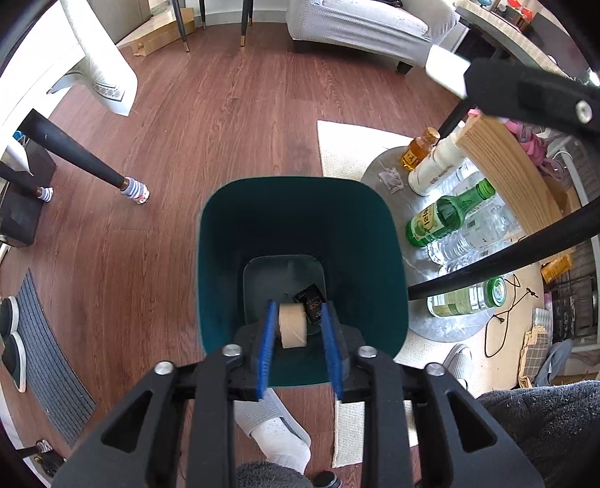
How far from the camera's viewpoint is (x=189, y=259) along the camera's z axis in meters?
0.49

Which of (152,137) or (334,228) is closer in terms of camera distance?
(334,228)

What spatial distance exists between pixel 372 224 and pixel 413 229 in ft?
0.52

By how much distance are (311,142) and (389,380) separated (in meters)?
0.67

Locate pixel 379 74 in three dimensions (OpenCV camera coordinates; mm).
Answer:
(397, -845, 830)

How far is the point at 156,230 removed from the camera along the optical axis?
0.50 meters

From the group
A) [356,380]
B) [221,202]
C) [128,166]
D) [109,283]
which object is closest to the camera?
[356,380]

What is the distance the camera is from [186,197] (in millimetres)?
535

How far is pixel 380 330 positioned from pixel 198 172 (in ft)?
1.86

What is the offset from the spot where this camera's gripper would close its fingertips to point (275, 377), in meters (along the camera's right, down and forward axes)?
(-0.023, 0.100, 0.085)

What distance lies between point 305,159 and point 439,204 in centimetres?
39.3

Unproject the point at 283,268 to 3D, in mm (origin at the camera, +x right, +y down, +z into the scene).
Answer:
(-32, 45, 510)

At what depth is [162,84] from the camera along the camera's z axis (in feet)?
2.16

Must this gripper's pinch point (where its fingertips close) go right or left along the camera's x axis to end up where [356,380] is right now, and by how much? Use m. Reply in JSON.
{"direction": "right", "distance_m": 0.020}

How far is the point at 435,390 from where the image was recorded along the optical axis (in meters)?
0.05

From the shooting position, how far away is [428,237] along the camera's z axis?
37.1 cm

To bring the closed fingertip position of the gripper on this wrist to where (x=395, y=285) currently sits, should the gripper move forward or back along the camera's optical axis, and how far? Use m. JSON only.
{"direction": "forward", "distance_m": 0.124}

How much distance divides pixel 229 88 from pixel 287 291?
74.4 centimetres

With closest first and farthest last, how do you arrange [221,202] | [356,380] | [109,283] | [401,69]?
[356,380]
[221,202]
[109,283]
[401,69]

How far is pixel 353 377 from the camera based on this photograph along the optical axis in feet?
0.22

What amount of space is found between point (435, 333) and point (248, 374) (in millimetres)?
446

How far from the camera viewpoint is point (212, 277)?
0.27 meters

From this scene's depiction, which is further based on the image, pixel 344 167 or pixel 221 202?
pixel 344 167

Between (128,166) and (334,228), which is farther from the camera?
(128,166)

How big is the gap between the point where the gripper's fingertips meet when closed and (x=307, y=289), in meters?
0.36

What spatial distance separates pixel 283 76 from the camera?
0.72 metres

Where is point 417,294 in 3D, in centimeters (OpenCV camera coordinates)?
(20.7, 7.9, 35.6)
